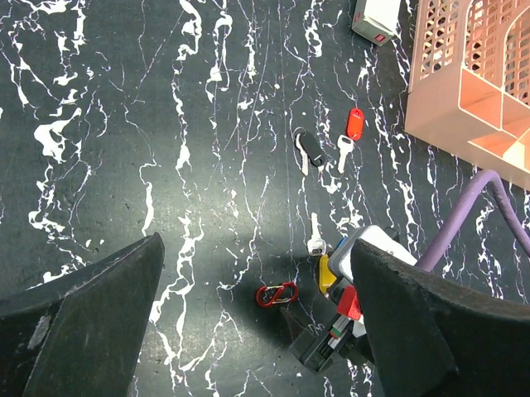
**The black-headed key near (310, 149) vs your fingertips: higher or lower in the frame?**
In the frame, the black-headed key near (310, 149) appears higher than the fingertips.

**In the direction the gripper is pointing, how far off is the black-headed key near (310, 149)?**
23.4 centimeters forward.

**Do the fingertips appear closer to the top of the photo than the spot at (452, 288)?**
Yes.

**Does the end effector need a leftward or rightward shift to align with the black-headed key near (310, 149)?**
That's right.

